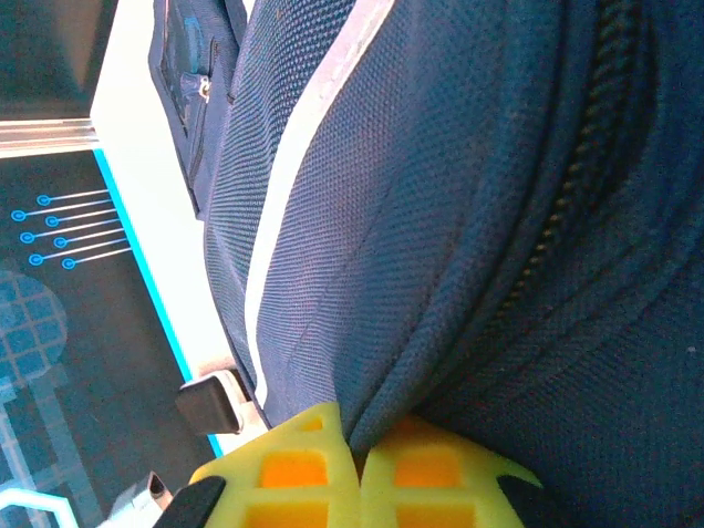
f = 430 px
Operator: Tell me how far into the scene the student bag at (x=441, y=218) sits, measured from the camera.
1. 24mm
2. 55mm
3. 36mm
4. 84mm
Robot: 2
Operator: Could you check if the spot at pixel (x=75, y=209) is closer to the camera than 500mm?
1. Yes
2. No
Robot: 2
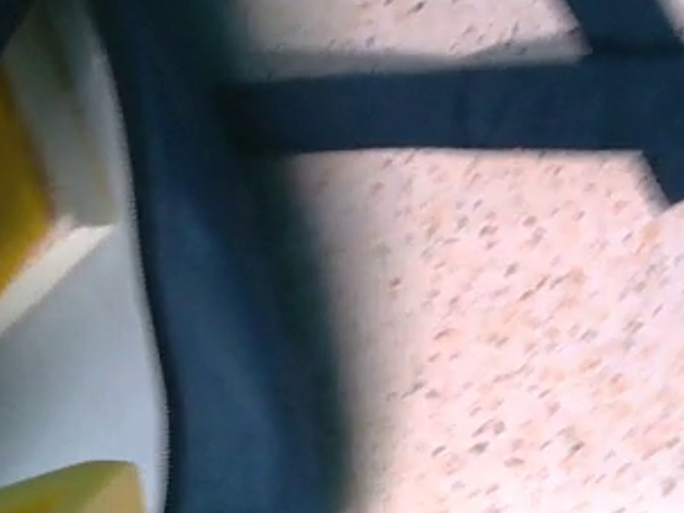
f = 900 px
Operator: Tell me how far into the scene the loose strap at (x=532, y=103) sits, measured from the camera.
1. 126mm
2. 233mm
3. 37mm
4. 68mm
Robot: 2
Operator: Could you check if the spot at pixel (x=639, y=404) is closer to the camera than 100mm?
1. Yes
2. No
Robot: 2
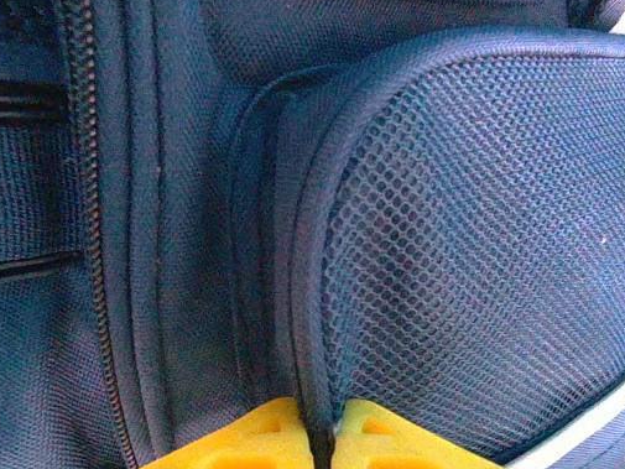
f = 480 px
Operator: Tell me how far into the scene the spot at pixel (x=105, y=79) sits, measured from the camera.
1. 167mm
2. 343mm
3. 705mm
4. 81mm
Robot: 4
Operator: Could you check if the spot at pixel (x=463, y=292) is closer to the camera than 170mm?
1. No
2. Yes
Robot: 2
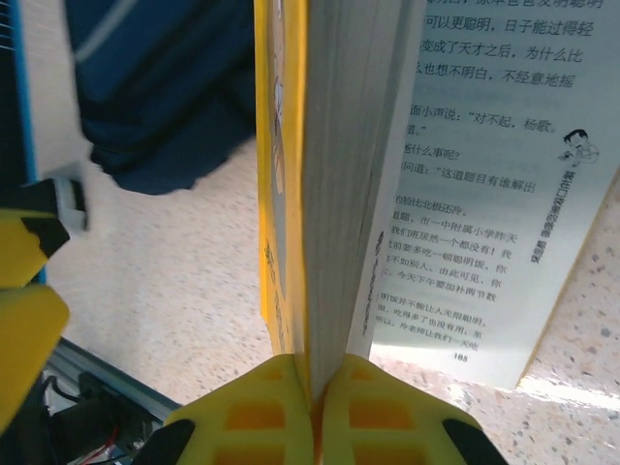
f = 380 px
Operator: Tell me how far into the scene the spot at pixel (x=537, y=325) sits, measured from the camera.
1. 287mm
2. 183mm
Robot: 2
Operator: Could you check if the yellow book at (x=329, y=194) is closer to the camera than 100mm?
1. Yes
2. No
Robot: 1
